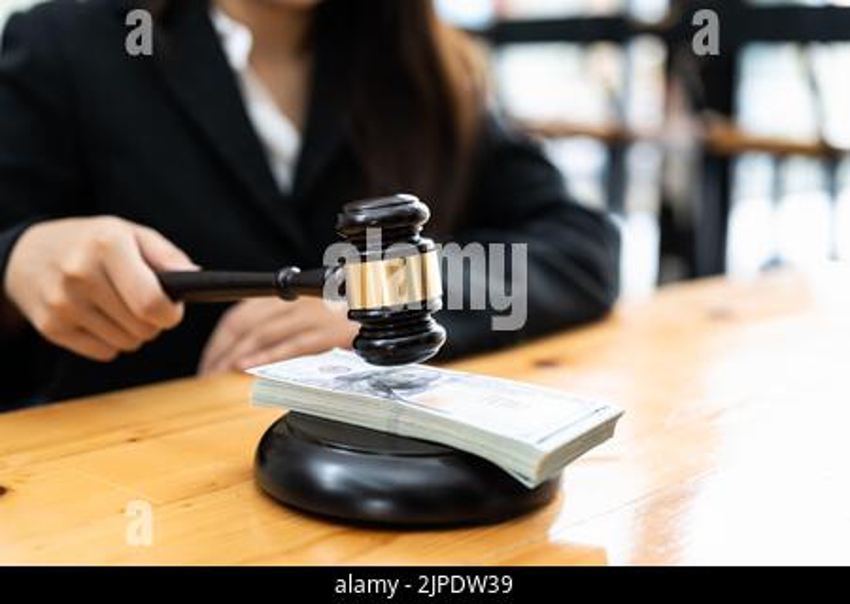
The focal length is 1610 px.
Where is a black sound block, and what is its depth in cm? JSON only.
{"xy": [384, 478], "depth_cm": 61.2}
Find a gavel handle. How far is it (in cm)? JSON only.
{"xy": [246, 284], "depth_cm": 69.4}
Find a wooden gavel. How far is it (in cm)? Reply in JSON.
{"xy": [363, 278], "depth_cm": 63.8}
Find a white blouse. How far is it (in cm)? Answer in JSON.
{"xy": [259, 102], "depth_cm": 107.0}
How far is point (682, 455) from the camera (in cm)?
70.3
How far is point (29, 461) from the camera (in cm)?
69.7
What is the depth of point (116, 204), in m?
1.023
